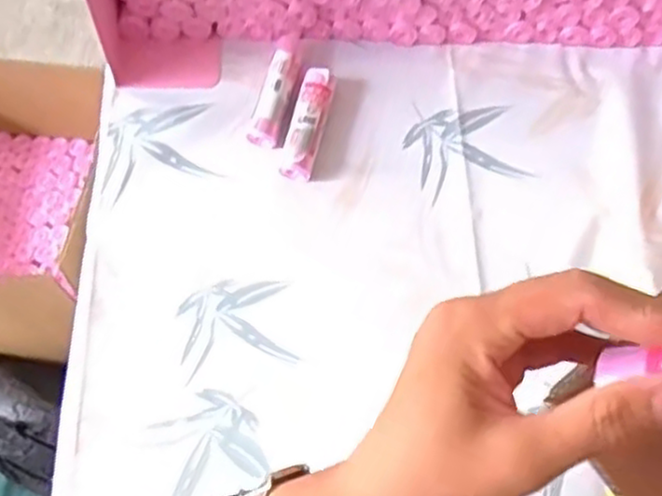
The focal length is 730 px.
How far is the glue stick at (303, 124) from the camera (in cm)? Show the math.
Endpoints: (323, 67), (291, 179)
Real size ≈ 11.2 cm
Size in pixels = sqrt((323 - 291)^2 + (179 - 67)^2) = 116 px
Depth = focal length * real size / size in pixels = 730 * 11.2 / 116 = 70.5 cm
